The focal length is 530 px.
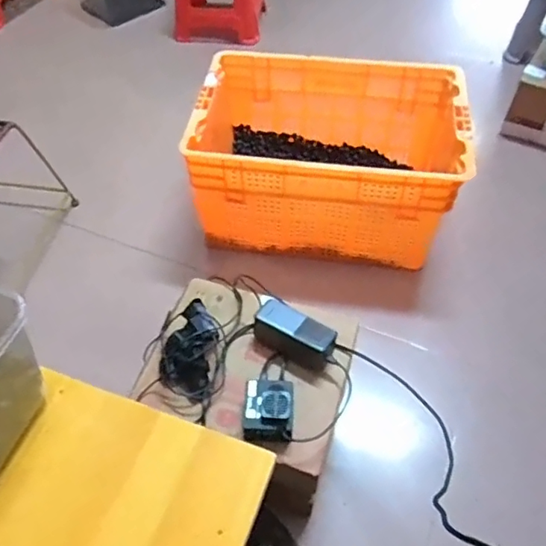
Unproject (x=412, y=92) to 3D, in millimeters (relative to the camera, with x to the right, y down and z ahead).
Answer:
(342, -442, 1303)

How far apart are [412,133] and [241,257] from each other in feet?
1.77

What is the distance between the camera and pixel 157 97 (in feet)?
7.32

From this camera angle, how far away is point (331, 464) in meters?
0.94

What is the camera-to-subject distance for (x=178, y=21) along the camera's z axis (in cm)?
190.7

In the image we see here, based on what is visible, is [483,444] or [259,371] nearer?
[259,371]

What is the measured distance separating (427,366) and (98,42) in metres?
1.82

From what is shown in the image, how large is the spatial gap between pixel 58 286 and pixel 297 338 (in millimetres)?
742

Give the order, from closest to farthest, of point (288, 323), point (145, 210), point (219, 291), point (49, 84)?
point (288, 323), point (219, 291), point (49, 84), point (145, 210)

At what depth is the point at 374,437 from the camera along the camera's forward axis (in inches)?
39.93

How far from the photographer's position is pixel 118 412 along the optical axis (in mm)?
530

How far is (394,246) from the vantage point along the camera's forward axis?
1.19 meters

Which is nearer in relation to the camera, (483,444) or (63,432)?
(63,432)

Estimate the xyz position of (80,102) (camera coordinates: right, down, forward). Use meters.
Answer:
(-0.807, -0.713, 2.233)

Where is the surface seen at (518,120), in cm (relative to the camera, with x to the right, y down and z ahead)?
(69.5, -43.3, 151.4)

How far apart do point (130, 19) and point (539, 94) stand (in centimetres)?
151.4

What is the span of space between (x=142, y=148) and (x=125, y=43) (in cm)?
42.1

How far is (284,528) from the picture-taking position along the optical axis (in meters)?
0.92

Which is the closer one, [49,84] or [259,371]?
[259,371]

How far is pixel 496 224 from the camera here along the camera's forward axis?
1.77 meters

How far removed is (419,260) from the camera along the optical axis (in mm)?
1232

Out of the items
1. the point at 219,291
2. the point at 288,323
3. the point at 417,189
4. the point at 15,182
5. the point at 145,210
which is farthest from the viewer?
the point at 145,210

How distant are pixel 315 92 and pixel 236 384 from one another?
813 millimetres
